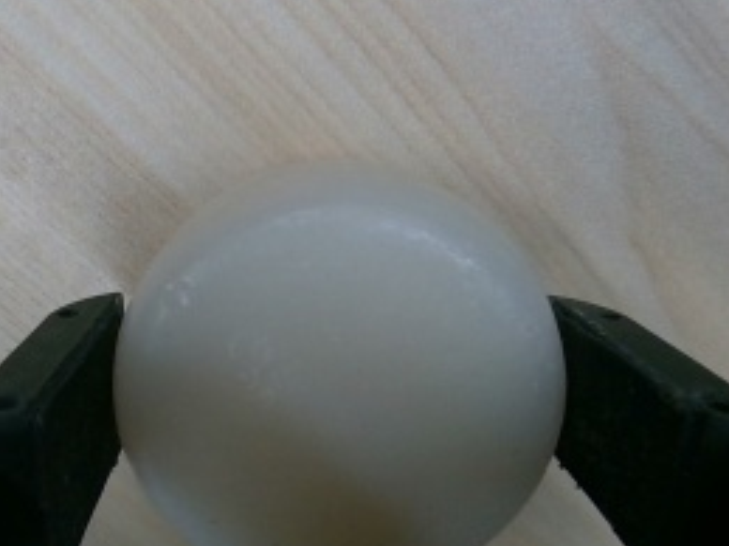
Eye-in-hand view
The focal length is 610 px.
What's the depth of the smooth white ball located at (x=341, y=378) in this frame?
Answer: About 3.1 inches from the camera.
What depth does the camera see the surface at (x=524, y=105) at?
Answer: Roughly 4.4 inches.
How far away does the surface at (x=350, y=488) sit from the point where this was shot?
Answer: 3.2 inches, roughly.
